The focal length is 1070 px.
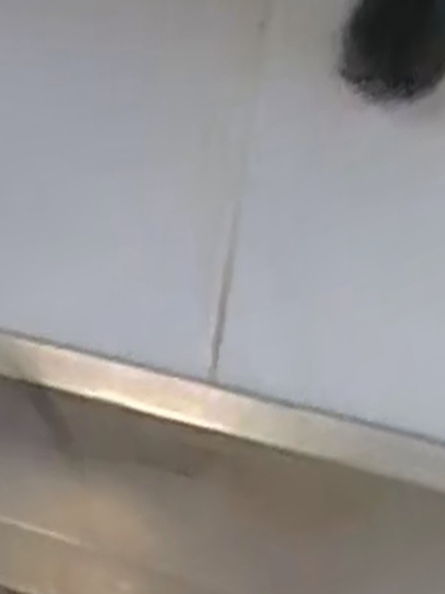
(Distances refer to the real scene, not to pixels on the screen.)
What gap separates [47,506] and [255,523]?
0.187m

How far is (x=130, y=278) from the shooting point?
1142mm

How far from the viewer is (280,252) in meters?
0.839

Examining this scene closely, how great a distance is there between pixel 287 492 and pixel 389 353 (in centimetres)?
13.7

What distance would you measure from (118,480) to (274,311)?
7.39 inches

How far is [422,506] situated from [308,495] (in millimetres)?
86

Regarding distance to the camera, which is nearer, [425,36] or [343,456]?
[425,36]

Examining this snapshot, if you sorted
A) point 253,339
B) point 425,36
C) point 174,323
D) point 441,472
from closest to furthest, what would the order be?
1. point 425,36
2. point 441,472
3. point 253,339
4. point 174,323

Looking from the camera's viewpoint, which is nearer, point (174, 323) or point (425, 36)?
point (425, 36)

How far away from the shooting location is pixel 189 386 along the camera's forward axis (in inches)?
32.21

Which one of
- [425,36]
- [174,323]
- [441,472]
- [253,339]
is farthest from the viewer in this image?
[174,323]

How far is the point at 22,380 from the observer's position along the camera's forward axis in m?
0.857

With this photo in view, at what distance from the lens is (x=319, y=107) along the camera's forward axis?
731mm

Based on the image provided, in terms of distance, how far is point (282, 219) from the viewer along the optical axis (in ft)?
2.679

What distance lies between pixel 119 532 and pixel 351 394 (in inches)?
8.84

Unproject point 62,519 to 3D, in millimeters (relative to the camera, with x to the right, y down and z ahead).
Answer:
(-136, 189, 889)

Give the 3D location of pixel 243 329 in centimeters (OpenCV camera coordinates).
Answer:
(1.7, 2.7, 87.8)

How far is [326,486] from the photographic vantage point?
2.664 feet

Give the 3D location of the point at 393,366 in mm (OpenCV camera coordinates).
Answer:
(135, 56, 856)

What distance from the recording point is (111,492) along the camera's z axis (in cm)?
86.9

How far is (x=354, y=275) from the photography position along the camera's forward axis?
0.829 meters

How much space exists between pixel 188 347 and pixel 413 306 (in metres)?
0.448

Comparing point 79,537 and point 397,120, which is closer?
point 397,120
